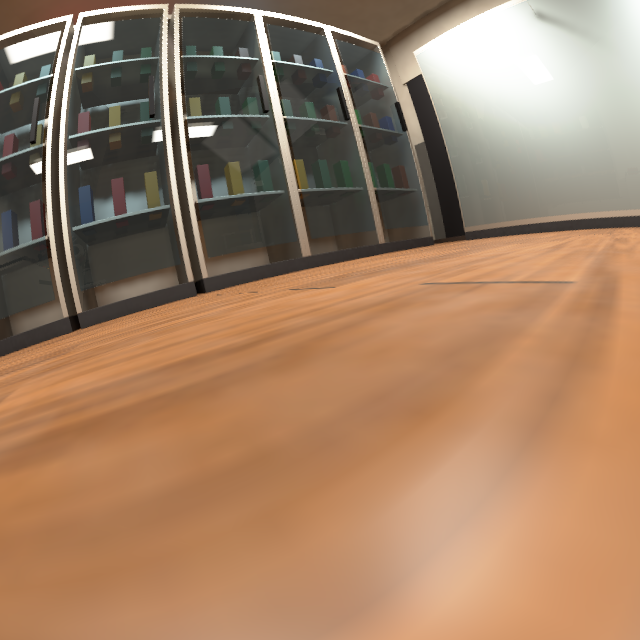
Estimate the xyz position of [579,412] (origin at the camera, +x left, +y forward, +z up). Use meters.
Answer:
(-0.054, 0.044, -0.019)

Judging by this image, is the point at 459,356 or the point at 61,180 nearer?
the point at 459,356

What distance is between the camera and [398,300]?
0.680ft

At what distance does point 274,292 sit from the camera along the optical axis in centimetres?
51.0

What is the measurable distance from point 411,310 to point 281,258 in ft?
6.420

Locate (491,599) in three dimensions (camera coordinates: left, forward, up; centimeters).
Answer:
(-1.9, 1.9, -3.1)

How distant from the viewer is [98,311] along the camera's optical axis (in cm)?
121.1

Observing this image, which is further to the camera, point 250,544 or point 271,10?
point 271,10

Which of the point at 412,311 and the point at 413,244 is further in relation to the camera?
the point at 413,244

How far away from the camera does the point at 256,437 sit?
0.223 feet

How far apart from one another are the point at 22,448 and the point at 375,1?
4199mm

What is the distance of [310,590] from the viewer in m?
0.027

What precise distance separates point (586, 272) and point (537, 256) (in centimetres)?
18.2

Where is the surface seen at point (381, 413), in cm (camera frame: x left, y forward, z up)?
(-1.5, 6.8, -2.2)

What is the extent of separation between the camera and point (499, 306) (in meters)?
0.136

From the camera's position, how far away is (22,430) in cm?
8.2

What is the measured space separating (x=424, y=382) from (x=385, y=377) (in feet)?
0.043

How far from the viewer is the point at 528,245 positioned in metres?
0.566

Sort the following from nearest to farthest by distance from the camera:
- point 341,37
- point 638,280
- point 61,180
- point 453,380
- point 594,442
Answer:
1. point 594,442
2. point 453,380
3. point 638,280
4. point 61,180
5. point 341,37

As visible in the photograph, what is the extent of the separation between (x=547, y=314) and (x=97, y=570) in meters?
0.162

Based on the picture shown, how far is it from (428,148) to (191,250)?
2986mm

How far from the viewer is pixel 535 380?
6.2cm

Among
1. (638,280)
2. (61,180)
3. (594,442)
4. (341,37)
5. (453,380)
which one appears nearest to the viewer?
(594,442)
